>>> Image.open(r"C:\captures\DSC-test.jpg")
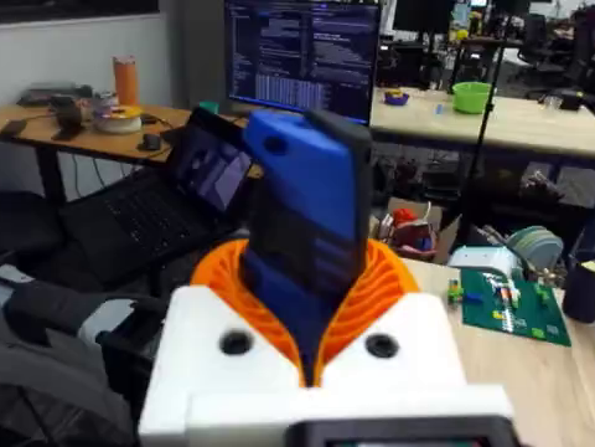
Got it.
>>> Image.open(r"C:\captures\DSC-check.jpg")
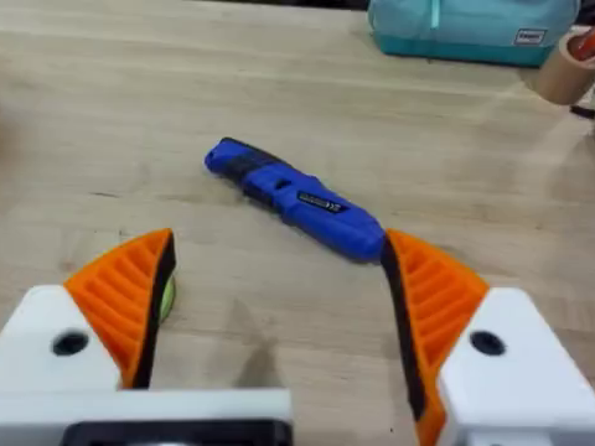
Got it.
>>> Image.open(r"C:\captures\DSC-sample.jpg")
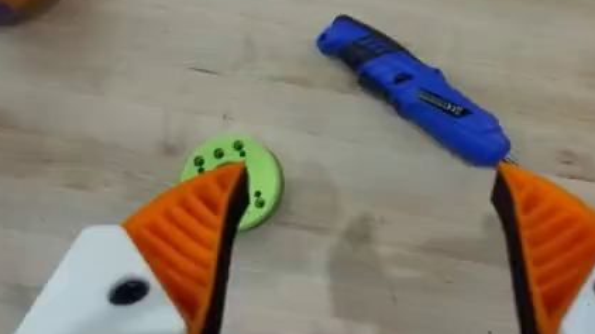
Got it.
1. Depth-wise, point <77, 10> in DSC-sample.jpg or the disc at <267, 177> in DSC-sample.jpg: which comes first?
the disc at <267, 177> in DSC-sample.jpg
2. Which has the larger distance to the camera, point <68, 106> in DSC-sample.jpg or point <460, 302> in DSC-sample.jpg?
point <68, 106> in DSC-sample.jpg
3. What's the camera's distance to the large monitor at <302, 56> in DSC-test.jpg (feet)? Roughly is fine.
5ft
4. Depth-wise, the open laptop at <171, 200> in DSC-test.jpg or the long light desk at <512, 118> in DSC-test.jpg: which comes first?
the open laptop
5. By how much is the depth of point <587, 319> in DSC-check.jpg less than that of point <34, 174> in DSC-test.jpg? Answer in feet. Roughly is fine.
7ft
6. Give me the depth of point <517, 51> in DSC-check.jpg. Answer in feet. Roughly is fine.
2ft
